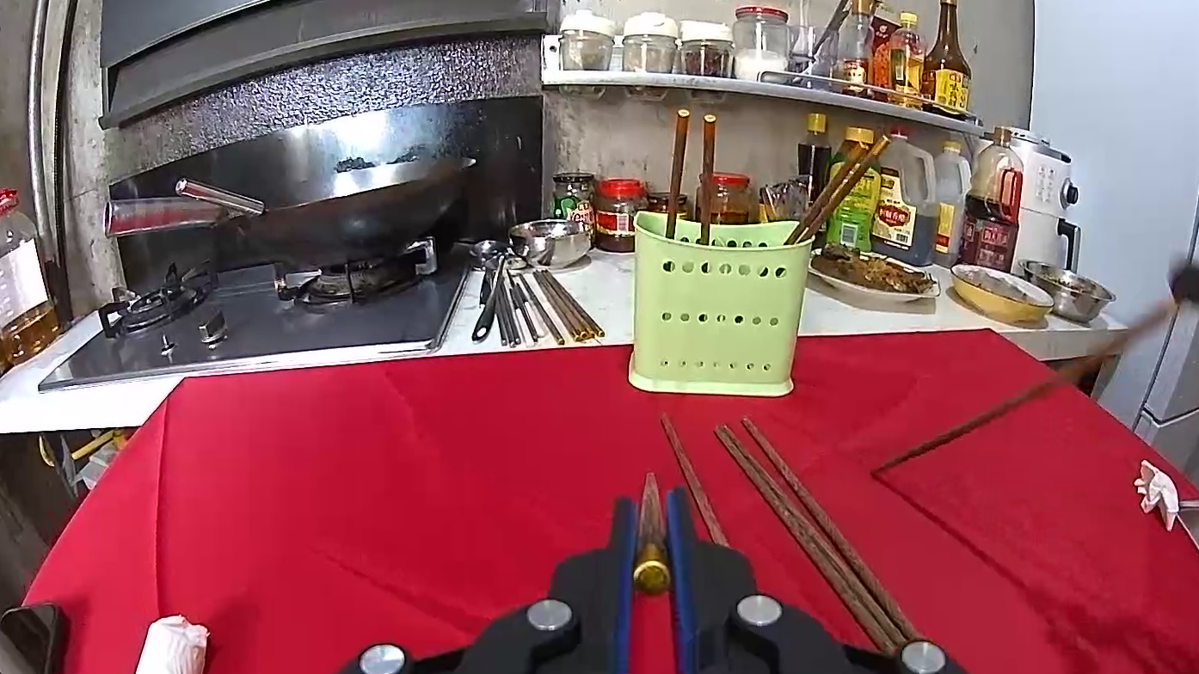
Would taping a card over the right half of the image leave the wok seen at (345, 208) mostly uncovered?
Yes
Dragging the wok seen at (345, 208) to the right in the image: toward the centre or away from the centre?
Toward the centre
